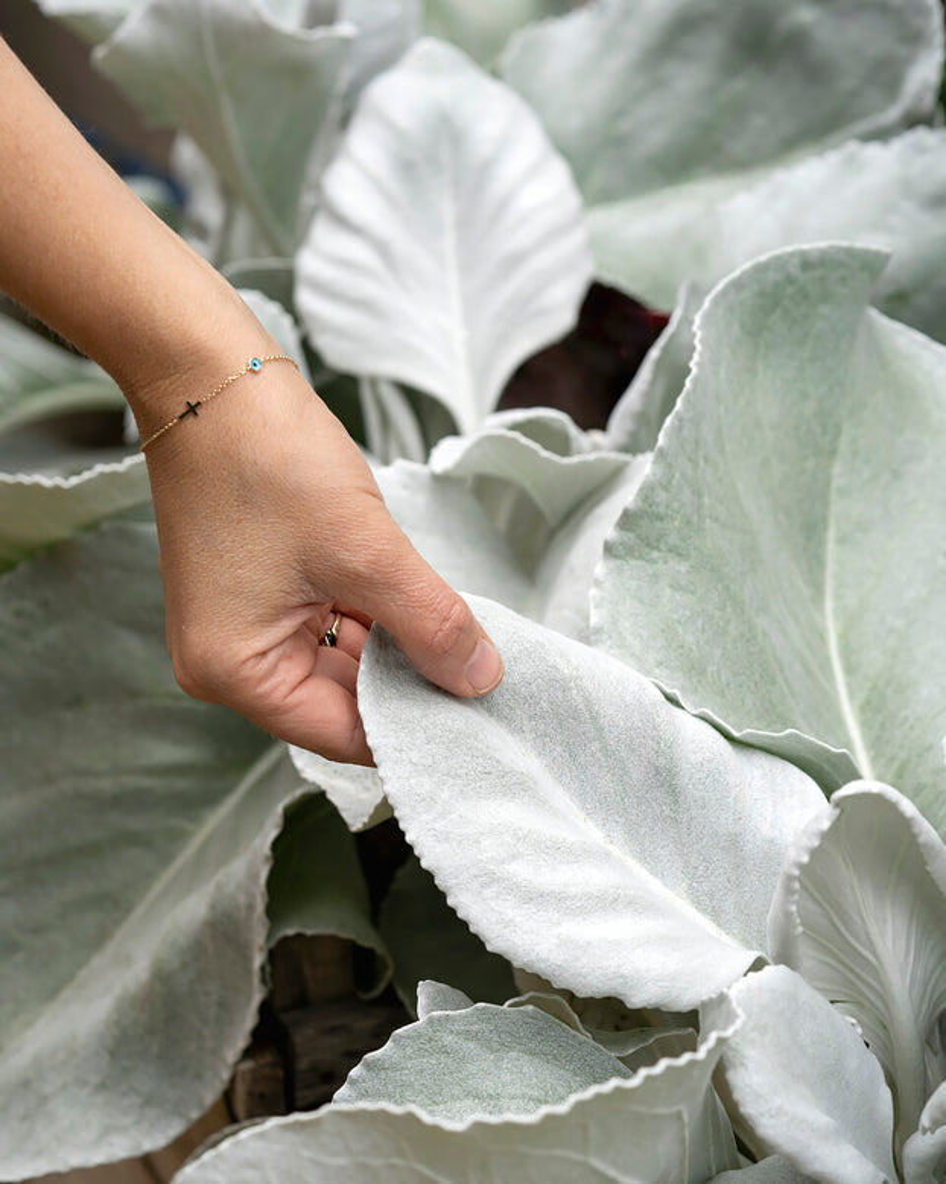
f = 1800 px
1. Checking: how far is the thin gold chain from my camera right now?
roughly 586 mm
